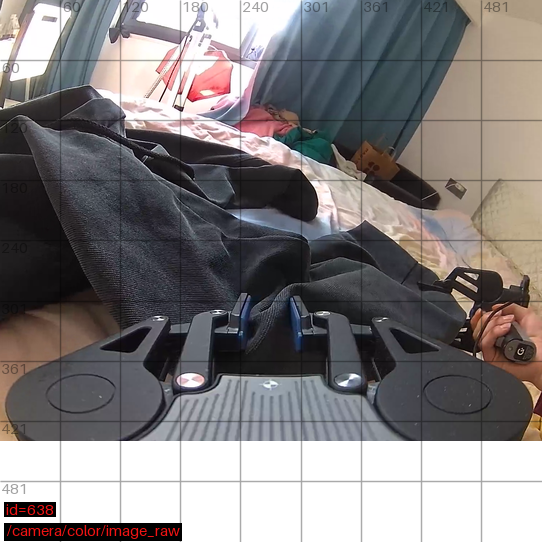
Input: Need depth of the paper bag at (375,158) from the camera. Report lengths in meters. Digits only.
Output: 1.78
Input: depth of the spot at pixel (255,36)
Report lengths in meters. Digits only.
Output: 1.56
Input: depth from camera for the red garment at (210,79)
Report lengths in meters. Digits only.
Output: 1.23
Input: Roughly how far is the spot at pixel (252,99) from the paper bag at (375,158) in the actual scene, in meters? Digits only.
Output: 0.95
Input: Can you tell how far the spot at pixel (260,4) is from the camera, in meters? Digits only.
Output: 1.45
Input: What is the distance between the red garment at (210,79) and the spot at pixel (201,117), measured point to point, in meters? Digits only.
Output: 0.79
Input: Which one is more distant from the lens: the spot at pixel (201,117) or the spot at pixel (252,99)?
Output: spot at pixel (252,99)
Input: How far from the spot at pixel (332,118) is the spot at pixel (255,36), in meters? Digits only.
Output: 0.80
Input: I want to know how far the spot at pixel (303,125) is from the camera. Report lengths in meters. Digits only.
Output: 1.78
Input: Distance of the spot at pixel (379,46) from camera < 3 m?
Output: yes
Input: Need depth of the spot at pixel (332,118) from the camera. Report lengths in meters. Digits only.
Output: 1.79
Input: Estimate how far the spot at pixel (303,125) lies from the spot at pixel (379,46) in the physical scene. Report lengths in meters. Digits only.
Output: 0.85
